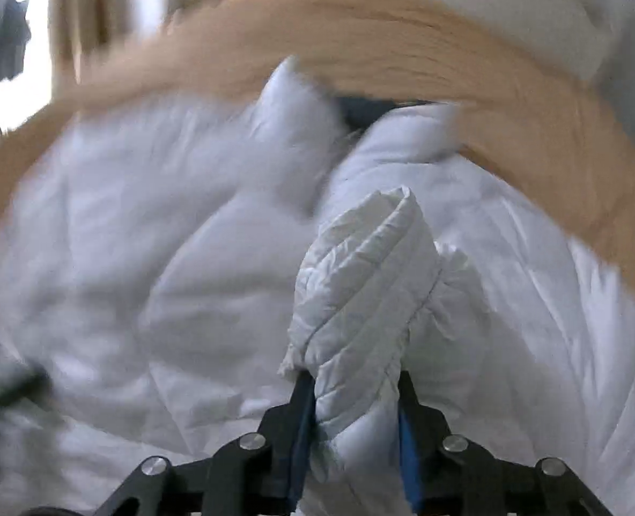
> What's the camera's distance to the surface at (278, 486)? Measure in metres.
0.06 m
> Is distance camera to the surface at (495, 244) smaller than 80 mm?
no
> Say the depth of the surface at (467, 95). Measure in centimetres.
32 cm
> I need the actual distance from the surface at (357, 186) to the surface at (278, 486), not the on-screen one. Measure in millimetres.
163 mm
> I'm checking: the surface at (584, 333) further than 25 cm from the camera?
no
